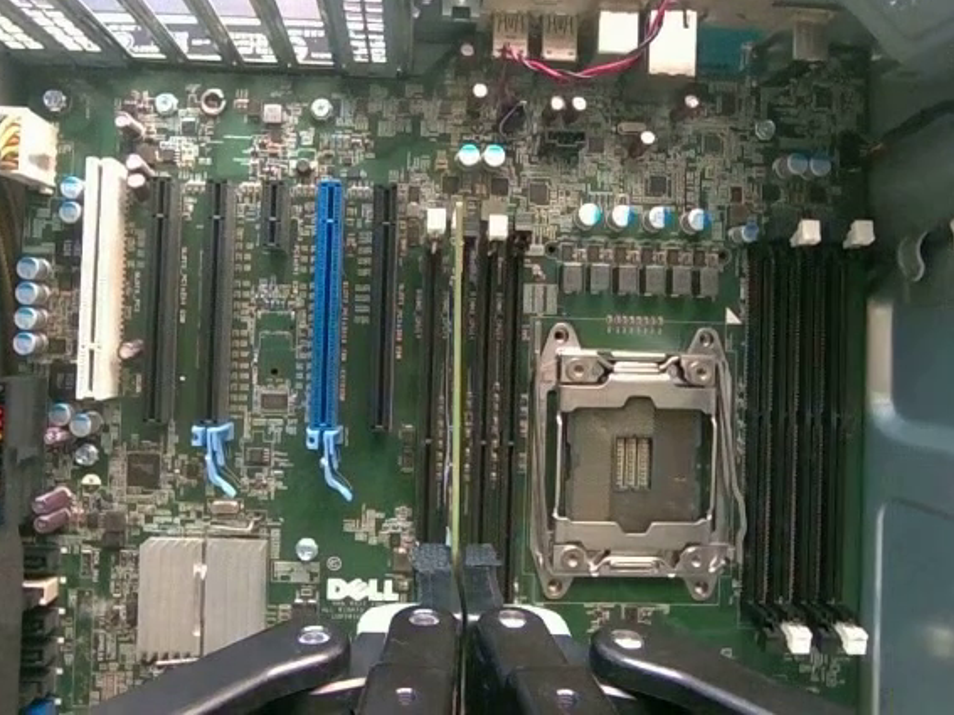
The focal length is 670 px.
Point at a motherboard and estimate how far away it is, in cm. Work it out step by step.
Pixel: (349, 323)
Edge pixels: (50, 380), (859, 372)
Size in the image = √((859 − 50)² + (380 − 372)²) = 809 px
True size ≈ 31.1 cm
Depth = focal length × true size / size in the image = 670 × 31.1 / 809 = 25.8 cm
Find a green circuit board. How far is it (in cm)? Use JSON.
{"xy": [394, 133], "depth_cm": 25.5}
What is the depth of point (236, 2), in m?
0.203
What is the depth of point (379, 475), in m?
0.252
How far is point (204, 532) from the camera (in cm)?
24.8
